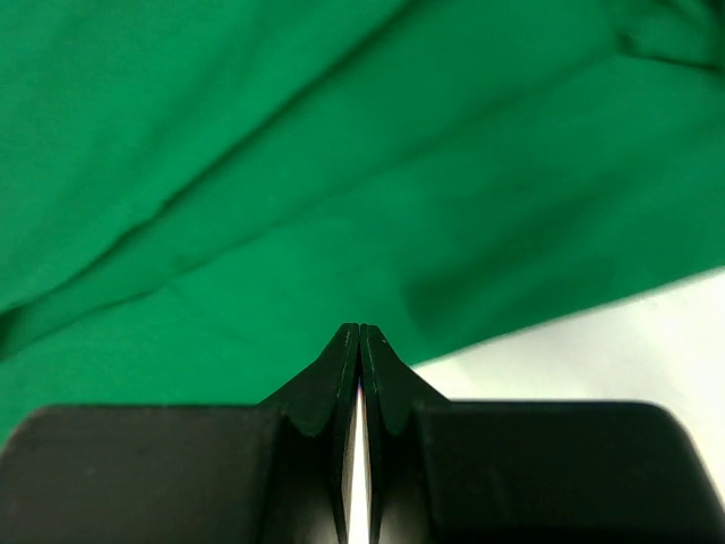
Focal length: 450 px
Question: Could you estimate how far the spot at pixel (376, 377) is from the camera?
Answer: 9.4 centimeters

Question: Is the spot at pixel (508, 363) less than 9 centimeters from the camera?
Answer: No

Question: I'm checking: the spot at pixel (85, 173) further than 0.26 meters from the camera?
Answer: No

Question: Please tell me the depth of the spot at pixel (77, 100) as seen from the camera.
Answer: 16.2 centimeters

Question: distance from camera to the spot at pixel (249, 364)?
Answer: 21.2 centimeters

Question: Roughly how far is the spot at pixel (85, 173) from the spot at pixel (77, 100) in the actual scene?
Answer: 2.8 centimeters

